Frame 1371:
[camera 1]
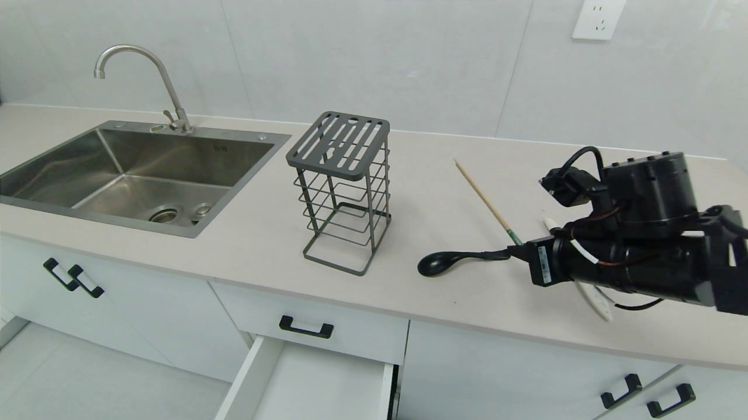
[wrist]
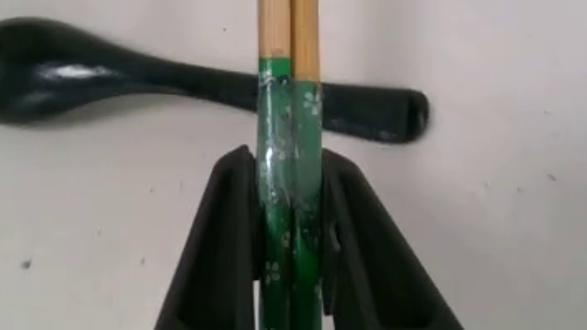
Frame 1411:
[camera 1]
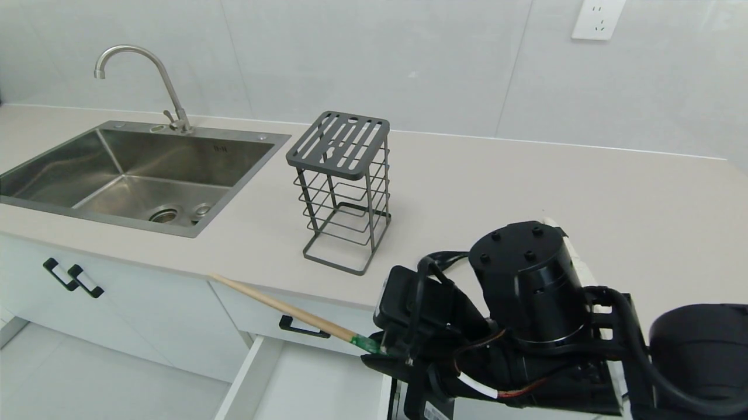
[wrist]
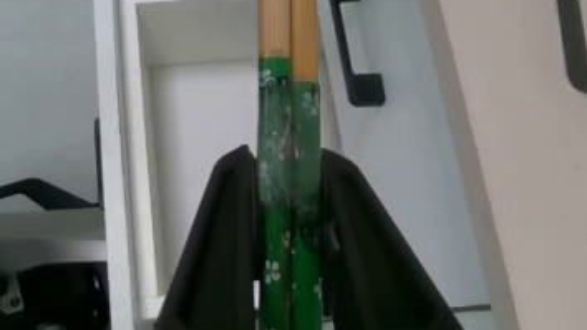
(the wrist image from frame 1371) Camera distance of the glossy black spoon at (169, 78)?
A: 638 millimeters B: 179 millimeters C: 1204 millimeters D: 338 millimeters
B
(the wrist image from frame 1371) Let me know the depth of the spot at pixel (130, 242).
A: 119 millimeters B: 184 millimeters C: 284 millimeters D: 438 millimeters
B
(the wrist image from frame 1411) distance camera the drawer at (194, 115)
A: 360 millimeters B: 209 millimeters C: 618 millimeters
C
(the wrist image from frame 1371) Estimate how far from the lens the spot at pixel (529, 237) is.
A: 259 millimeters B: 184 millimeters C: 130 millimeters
B
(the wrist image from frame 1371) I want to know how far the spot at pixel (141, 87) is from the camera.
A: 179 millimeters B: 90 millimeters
A
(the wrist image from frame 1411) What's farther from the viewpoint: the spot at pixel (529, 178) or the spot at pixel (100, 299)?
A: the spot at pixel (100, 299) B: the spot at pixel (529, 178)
A
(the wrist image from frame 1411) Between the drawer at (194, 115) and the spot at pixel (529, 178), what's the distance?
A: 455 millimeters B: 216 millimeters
A
